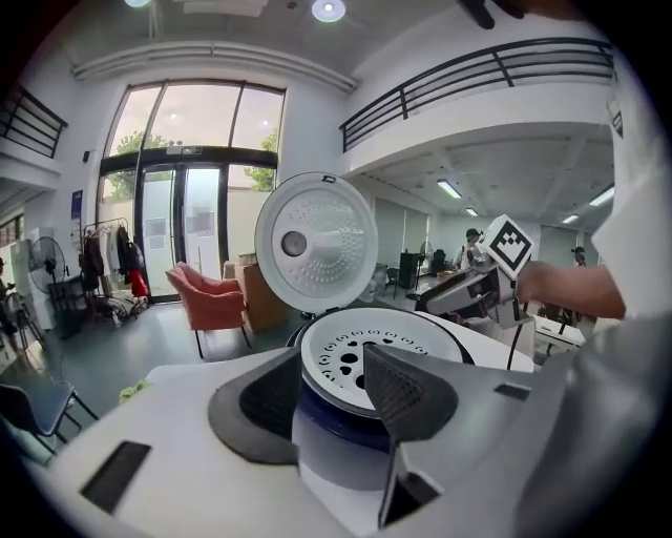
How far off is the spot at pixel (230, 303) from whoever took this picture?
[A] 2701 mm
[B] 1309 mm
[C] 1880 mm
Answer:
[B]
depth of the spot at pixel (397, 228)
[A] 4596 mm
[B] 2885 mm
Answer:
[A]
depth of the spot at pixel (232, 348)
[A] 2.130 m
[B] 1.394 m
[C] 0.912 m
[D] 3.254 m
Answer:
[B]
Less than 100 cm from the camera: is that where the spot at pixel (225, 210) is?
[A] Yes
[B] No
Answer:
[B]
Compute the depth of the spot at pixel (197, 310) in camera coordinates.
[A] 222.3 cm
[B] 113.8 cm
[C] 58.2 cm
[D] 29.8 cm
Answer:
[B]
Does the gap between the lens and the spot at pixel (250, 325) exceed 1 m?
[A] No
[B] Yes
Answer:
[B]
